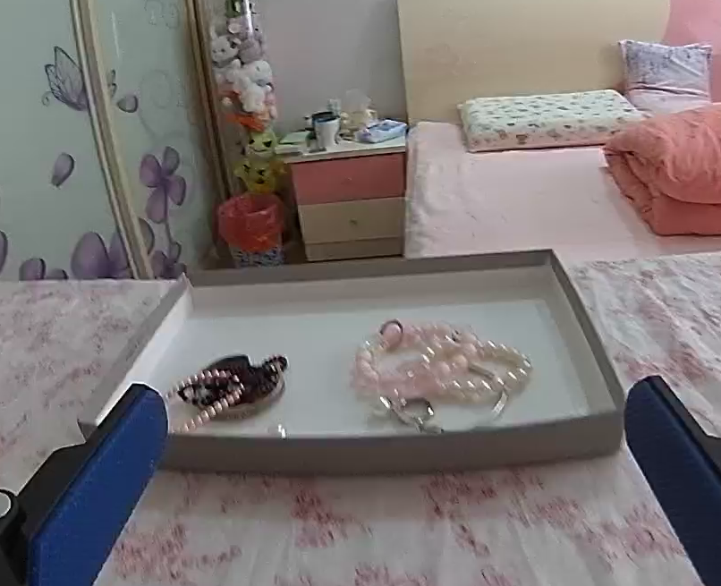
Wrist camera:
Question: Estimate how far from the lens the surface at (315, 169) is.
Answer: 205.5 cm

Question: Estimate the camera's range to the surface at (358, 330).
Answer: 42.9 cm

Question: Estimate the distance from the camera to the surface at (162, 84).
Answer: 187.9 cm

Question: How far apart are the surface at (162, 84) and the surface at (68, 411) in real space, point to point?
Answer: 181.4 cm

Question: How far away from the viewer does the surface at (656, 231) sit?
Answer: 114.5 cm

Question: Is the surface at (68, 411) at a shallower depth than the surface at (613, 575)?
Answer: no

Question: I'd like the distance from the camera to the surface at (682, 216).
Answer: 109.3 cm

